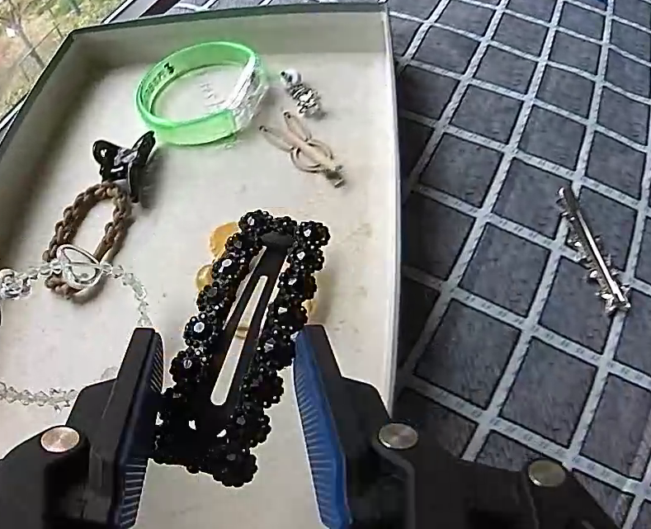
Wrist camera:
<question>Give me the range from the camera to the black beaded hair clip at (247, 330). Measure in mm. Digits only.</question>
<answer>131</answer>
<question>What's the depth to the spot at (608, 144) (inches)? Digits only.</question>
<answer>9.6</answer>
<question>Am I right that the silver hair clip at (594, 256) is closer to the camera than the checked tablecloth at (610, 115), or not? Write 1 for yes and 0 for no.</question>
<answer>1</answer>
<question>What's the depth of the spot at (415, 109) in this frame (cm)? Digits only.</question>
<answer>26.6</answer>
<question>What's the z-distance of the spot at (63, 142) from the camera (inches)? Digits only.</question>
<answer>10.8</answer>
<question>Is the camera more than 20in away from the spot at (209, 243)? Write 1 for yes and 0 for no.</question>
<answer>0</answer>
